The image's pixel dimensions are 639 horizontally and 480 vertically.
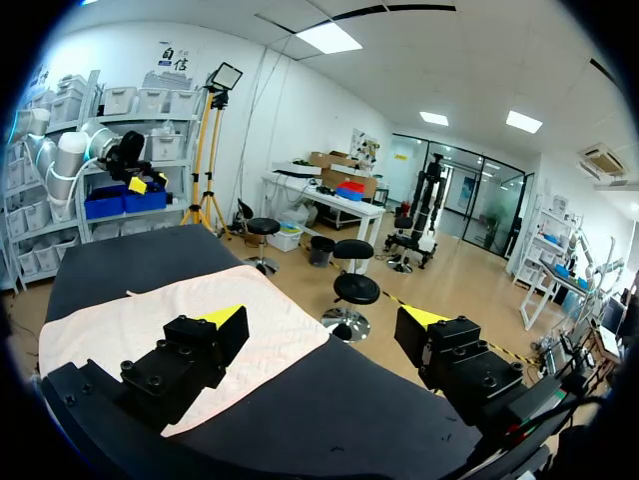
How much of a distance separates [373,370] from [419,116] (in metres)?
3.84

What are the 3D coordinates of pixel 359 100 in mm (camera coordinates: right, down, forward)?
(622, -2402, 3088)

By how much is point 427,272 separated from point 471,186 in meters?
2.50

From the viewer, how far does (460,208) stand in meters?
3.71

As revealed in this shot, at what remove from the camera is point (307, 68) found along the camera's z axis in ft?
6.99

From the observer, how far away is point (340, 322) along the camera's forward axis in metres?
1.38

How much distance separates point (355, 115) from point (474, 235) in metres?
3.29

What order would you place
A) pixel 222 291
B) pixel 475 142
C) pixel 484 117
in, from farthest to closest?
pixel 475 142, pixel 484 117, pixel 222 291

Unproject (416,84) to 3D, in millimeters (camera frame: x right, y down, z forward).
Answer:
(1132, -1876, 1887)

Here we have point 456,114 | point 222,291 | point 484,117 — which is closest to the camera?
point 222,291

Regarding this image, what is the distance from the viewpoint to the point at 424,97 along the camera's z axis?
2.16 meters

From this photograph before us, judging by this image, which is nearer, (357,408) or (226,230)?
(357,408)

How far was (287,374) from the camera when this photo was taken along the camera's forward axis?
0.31 meters

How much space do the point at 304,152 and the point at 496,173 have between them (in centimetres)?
366.8

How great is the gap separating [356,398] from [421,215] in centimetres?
249.1

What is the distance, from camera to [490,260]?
3.19m

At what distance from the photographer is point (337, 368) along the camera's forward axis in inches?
13.49

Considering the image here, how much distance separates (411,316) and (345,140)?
3.57 metres

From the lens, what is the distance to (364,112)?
3294 mm

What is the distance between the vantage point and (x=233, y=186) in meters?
2.16

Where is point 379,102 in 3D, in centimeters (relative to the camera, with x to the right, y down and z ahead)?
(93.7, -228.3, 294.0)

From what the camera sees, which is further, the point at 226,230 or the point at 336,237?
the point at 336,237

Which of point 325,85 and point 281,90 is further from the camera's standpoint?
point 325,85
